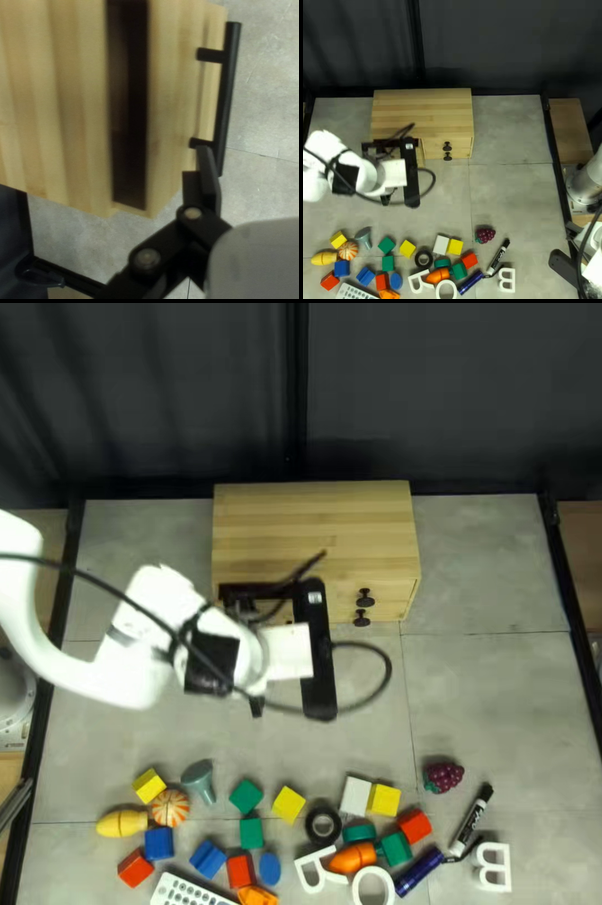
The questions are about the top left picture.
### What's the z-distance of the spot at pixel column 282, row 204 from the camera, in centimetres? Answer in JSON.
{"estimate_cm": 32.5}

### Guess how far the spot at pixel column 128, row 230 is from the lens. Measure in centimetres. Answer in JSON.
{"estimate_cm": 44.6}

### Taking depth into account, what's the distance between the spot at pixel column 237, row 217 and the spot at pixel column 128, row 230, in centimetres? Answer in JSON.
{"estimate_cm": 16.8}

### whats closer to the camera the spot at pixel column 119, row 154 or the spot at pixel column 177, row 280
Answer in JSON.
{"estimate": "spot at pixel column 177, row 280"}

### Which is the more distant of the spot at pixel column 67, row 63 and the spot at pixel column 237, row 217? Answer in JSON.
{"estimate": "spot at pixel column 237, row 217"}

### how far away is the spot at pixel column 26, row 282 from the camera in this shot
Measure in centimetres. Answer in JSON.
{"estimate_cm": 54.0}

